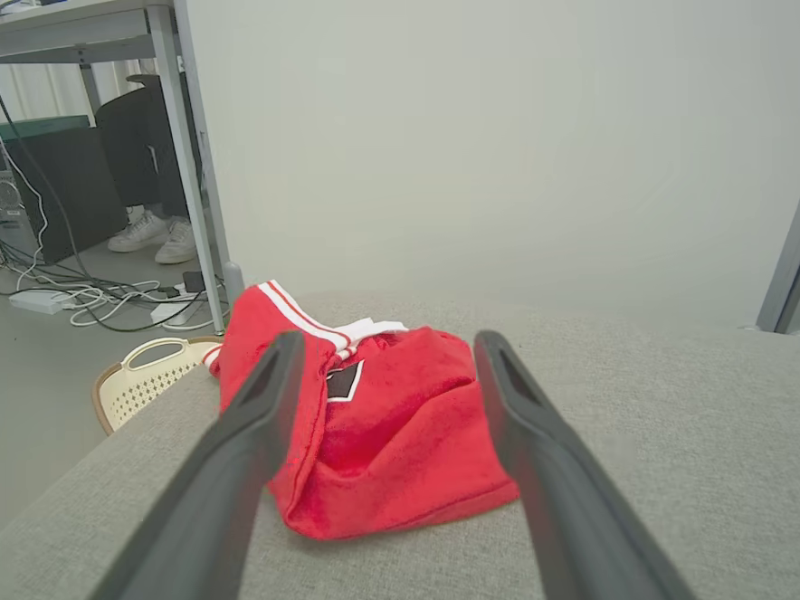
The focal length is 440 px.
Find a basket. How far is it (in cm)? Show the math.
Location: (128, 385)
Edges: (96, 411), (192, 338)
Span in the image = √((192 − 96)² + (411 − 338)²) = 121 px
True span ≈ 19.7 cm
Depth = focal length × true span ÷ span in the image = 440 × 19.7 ÷ 121 = 71.6 cm
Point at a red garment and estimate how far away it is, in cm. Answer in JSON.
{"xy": [393, 467], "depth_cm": 22.7}
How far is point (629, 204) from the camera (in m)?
0.650
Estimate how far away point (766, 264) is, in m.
0.624
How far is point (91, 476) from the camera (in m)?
0.280
